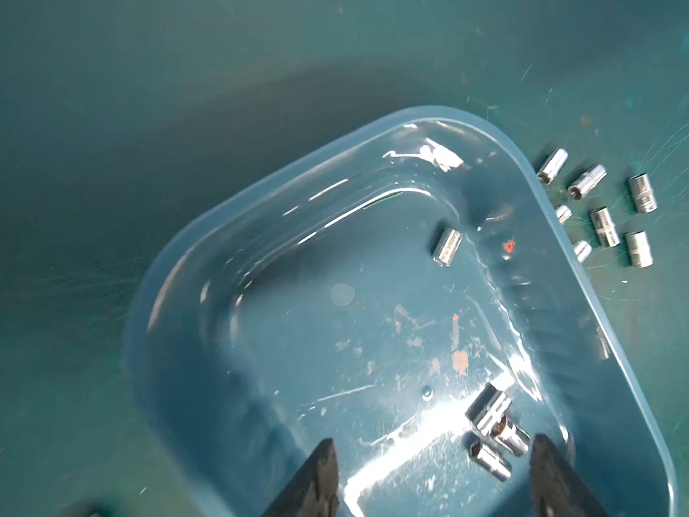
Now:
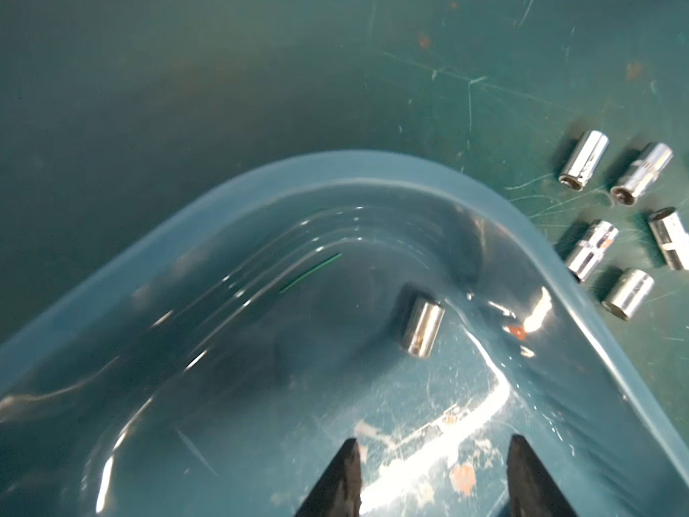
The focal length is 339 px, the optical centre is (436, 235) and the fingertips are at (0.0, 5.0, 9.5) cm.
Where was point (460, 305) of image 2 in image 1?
[472, 238]
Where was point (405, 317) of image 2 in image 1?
[437, 238]
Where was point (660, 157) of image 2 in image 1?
[599, 173]
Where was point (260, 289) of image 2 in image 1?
[350, 205]
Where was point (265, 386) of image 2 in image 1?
[344, 266]
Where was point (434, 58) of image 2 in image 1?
[469, 90]
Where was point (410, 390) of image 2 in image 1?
[433, 290]
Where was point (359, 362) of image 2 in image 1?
[403, 264]
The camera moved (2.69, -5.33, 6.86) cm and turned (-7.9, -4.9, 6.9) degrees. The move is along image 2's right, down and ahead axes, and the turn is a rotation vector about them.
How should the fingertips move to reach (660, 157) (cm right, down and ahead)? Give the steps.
Same point in image 1: (599, 173)
Lens distortion: small
With the camera's turn undone = (599, 173) rotated by (7.9, 4.9, -6.9) degrees = (631, 96)
Parallax in y = 96 − 157 = -61 px
Pixels from centre = 96 − 235 = -139 px
Depth = (focal length × move down − pixels from centre × move ahead) ÷ parallax = (339 × (-5.33) − (-139) × 6.86) ÷ (-61) = (-1806.87 − (-953.54)) ÷ (-61) = -853.33 ÷ (-61) = 14.0 cm
Right of the camera ≈ 9.3 cm
Down from the camera ≈ -3.0 cm
Offset = (right, down, depth) − fingertips = (9.3, -3.0, 14.0) − (0.0, 5.0, 9.5) = (9.3, -8.0, 4.5) cm
Would the fingertips close on that exact spot? no
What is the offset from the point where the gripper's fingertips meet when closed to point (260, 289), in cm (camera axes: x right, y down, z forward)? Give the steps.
Same point in image 1: (350, 205)
Lens distortion: small
With the camera's turn undone = (350, 205) rotated by (7.9, 4.9, -6.9) degrees = (373, 167)
Parallax in y = 167 − 289 = -122 px
Pixels from centre = 167 − 235 = -68 px
Depth = (focal length × move down − pixels from centre × move ahead) ÷ parallax = (339 × (-5.33) − (-68) × 6.86) ÷ (-122) = (-1806.87 − (-466.48)) ÷ (-122) = -1340.39 ÷ (-122) = 11.0 cm
Right of the camera = (x − centre x) × depth ÷ focal length = (260 − 436) × 11.0 ÷ 339 = -5.7 cm
Down from the camera = (y − centre y) × depth ÷ focal length = (289 − 235) × 11.0 ÷ 339 = 1.8 cm
Offset = (right, down, depth) − fingertips = (-5.7, 1.8, 11.0) − (0.0, 5.0, 9.5) = (-5.7, -3.2, 1.5) cm
Would the fingertips close on that exact spot? no
